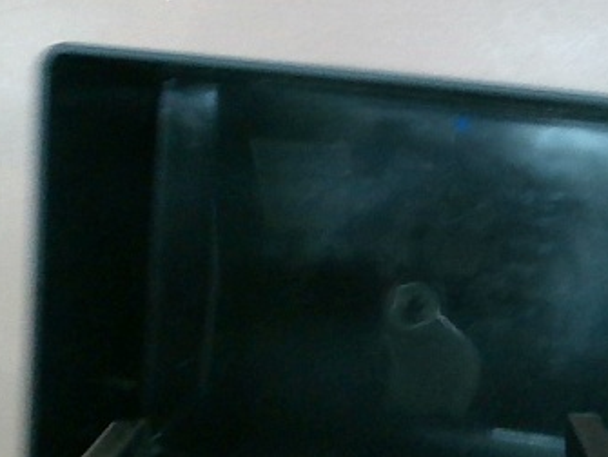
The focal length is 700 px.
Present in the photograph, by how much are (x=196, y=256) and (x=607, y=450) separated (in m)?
0.311

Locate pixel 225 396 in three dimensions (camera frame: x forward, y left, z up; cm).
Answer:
(42.4, 4.3, -9.6)

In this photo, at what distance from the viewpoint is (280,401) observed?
1.368ft

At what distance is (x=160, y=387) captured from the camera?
16.96 inches

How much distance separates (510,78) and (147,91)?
0.193m

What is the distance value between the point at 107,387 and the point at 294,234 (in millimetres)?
125

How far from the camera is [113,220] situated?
1.238ft

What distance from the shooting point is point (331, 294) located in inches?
15.67

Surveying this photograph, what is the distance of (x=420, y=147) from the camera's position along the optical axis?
0.371 meters

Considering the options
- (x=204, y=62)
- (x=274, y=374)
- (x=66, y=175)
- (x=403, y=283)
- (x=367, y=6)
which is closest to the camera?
(x=204, y=62)

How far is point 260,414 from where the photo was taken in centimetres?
42.1

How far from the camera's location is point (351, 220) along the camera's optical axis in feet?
1.271

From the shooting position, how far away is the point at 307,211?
0.392 m

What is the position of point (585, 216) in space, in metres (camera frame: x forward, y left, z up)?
(0.357, -0.149, 0.006)

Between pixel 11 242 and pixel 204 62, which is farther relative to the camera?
pixel 11 242

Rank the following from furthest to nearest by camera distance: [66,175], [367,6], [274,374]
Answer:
1. [274,374]
2. [367,6]
3. [66,175]

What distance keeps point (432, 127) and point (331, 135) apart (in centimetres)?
5.5

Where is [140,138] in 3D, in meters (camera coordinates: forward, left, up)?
(0.391, 0.086, 0.049)

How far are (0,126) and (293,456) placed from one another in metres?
0.253

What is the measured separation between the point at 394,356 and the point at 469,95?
16.2 centimetres

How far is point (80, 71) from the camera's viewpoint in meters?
0.327

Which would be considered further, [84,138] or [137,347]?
[137,347]

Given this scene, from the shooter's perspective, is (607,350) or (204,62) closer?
(204,62)
